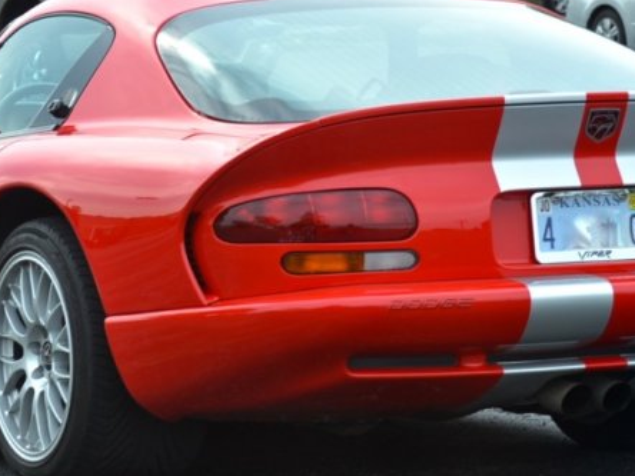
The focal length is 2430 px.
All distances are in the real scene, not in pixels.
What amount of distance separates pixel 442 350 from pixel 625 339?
46 cm

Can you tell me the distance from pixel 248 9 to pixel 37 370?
1.07 metres

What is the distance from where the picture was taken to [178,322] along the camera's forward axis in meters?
5.39

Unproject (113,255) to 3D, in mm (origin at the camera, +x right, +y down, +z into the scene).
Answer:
(-465, 39, 5553)

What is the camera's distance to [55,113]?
6.22 m

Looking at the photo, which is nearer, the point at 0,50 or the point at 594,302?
the point at 594,302

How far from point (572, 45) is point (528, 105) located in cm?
92

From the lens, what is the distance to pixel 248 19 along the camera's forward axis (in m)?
6.11

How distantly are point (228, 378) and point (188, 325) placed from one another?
0.15m

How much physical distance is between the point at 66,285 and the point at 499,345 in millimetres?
1053

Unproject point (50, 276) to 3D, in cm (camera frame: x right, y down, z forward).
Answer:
(-63, 9, 578)

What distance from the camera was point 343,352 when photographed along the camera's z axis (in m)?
5.26

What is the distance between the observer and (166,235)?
213 inches

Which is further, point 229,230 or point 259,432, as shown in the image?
point 259,432

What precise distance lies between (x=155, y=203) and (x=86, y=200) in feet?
0.89

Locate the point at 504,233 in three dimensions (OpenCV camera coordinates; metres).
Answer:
(0.41, -0.01, 5.40)

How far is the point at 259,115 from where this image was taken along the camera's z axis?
567 centimetres

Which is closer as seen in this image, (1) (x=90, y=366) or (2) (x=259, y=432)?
(1) (x=90, y=366)

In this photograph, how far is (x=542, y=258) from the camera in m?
5.42

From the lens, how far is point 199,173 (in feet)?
17.7

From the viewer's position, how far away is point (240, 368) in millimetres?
5350
